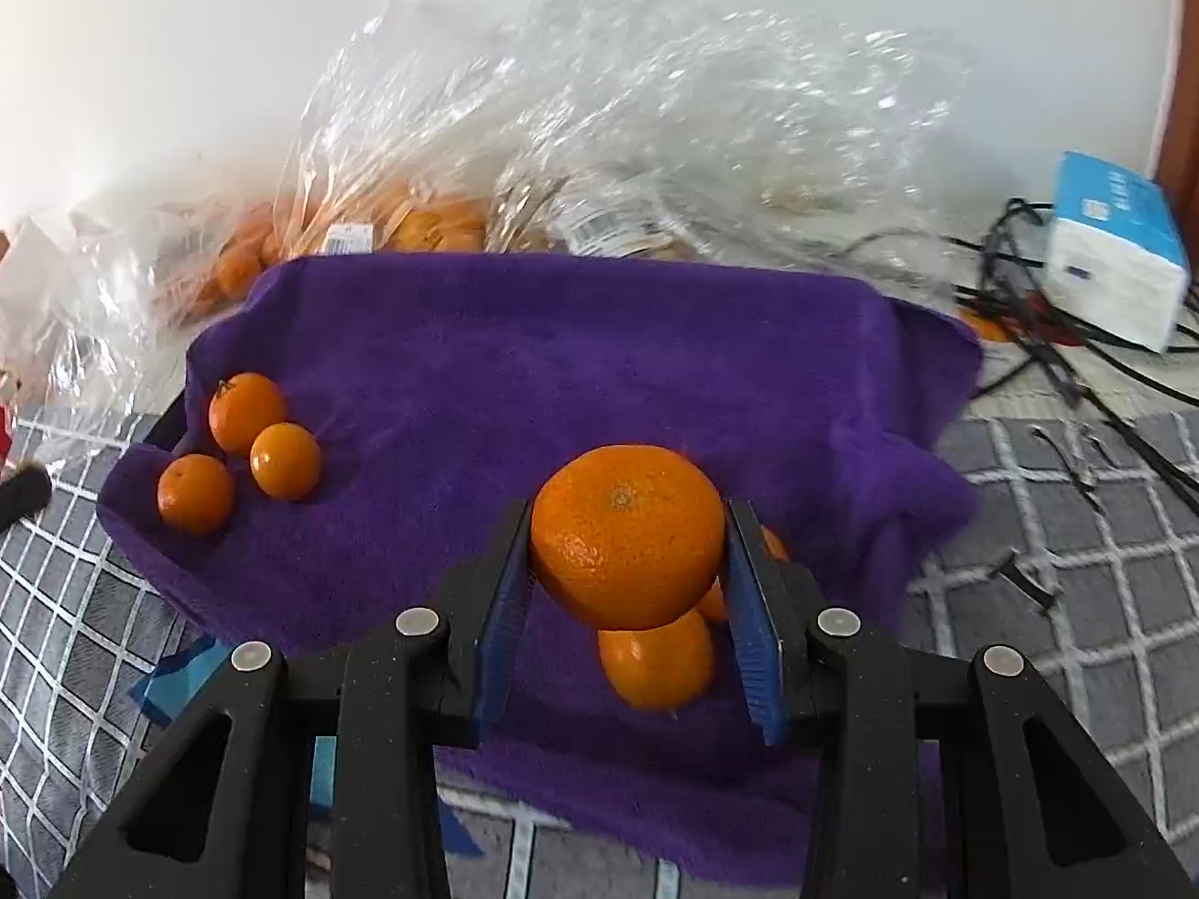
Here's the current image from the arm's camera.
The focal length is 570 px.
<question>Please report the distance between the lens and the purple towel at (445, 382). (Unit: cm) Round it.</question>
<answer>About 26 centimeters</answer>
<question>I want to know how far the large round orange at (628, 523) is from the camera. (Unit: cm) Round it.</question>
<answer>About 10 centimeters</answer>
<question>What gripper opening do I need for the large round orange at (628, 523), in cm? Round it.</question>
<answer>About 4 centimeters</answer>
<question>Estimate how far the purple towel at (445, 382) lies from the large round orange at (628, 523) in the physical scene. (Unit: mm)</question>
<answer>About 178 millimeters</answer>
